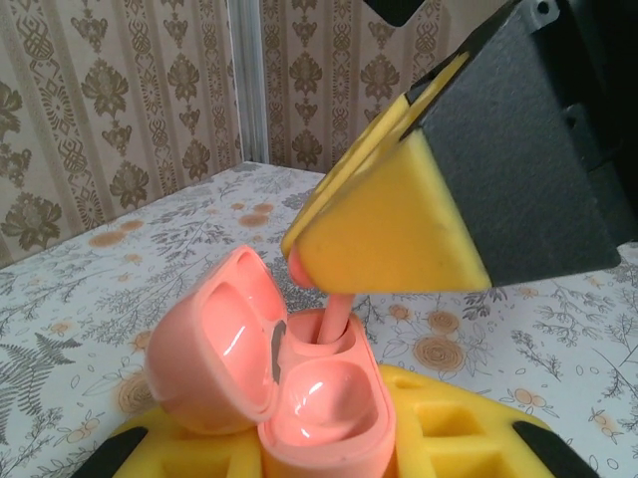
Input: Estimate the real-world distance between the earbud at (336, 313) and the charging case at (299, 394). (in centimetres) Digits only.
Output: 2.6
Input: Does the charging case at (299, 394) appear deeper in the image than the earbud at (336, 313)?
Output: no
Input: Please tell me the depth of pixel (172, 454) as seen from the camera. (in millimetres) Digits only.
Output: 59
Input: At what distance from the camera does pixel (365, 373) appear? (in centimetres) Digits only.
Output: 7.5
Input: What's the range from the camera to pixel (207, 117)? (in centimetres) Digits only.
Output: 69.5
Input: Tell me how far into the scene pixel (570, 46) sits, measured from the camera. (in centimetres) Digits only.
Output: 8.1
